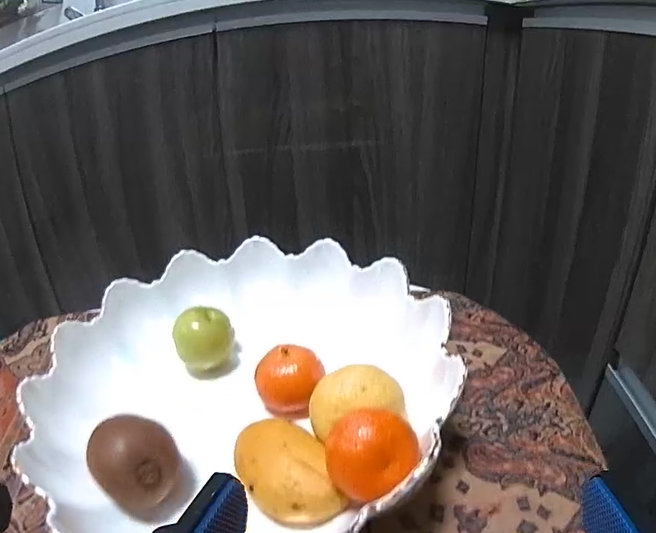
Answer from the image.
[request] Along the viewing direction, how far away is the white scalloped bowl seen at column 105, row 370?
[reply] It's roughly 0.318 m from the lens.
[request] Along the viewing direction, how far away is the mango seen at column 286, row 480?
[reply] It's roughly 0.213 m from the lens.
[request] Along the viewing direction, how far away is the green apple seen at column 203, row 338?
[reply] It's roughly 0.326 m from the lens.
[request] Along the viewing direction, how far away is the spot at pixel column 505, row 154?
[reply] It's roughly 0.696 m from the lens.
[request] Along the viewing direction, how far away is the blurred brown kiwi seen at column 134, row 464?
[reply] It's roughly 0.215 m from the lens.
